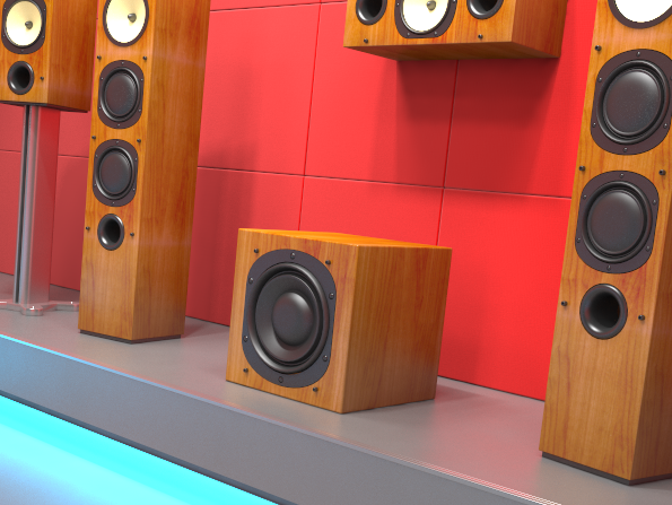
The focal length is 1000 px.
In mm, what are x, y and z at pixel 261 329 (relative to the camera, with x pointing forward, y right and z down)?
(2262, -169, 174)

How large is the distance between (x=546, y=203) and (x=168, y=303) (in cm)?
107

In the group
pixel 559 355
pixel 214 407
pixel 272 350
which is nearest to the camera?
pixel 559 355

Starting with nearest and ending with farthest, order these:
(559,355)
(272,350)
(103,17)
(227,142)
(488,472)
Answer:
(488,472)
(559,355)
(272,350)
(103,17)
(227,142)

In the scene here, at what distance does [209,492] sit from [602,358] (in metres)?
0.96

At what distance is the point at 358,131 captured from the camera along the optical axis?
2877mm

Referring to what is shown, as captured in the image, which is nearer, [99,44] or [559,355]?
[559,355]

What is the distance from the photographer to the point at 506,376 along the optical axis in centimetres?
255

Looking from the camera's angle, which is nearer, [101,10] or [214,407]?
[214,407]

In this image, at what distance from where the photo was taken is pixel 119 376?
231cm

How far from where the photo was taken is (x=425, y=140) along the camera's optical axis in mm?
2730

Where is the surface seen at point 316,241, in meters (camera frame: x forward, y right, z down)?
(2.16, -0.04, -0.02)

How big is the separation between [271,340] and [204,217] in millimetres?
1121

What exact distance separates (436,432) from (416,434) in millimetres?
58

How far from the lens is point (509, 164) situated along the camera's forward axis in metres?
2.56

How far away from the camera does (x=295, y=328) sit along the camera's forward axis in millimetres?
2189

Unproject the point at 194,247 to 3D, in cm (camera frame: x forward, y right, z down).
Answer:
(332, -47, -1)

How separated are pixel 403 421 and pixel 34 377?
102 centimetres

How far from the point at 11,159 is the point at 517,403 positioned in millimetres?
2500

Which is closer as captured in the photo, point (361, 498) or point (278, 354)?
point (361, 498)

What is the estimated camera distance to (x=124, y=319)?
2704 mm

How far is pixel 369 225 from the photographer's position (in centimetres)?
285

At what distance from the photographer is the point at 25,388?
257 centimetres
